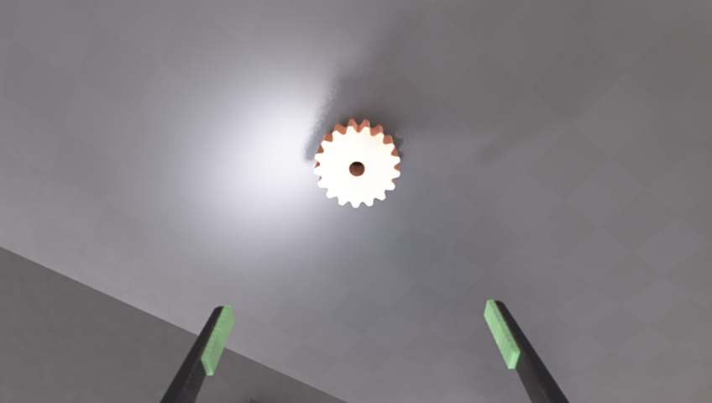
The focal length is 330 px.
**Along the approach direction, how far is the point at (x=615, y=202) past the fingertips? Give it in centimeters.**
About 8.6 centimeters.

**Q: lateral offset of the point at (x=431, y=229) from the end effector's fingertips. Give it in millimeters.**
Right: 48 millimeters.

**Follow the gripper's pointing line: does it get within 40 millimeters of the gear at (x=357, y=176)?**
Yes.

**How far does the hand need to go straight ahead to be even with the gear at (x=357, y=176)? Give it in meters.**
About 0.075 meters.

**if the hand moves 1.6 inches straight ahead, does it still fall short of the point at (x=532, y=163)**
Yes.

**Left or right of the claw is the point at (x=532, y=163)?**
Right.

